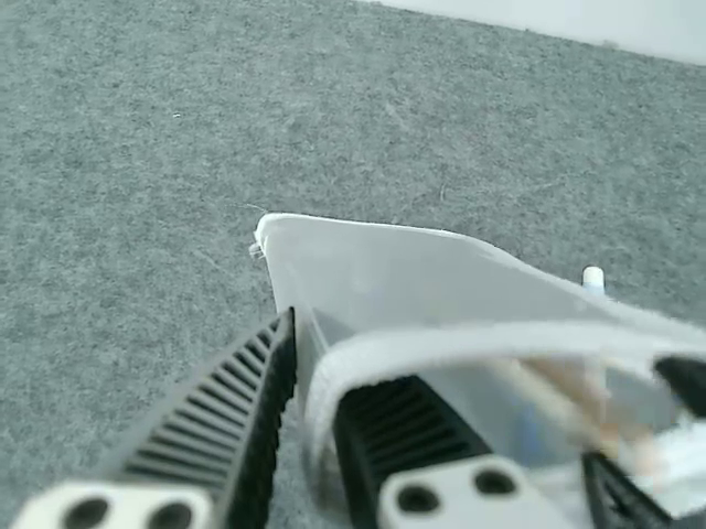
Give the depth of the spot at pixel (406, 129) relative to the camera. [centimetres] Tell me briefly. Estimated at 42cm.
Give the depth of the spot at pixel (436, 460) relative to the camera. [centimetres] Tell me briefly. Estimated at 8cm.
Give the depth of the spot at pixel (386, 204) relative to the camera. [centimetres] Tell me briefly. Estimated at 38cm.
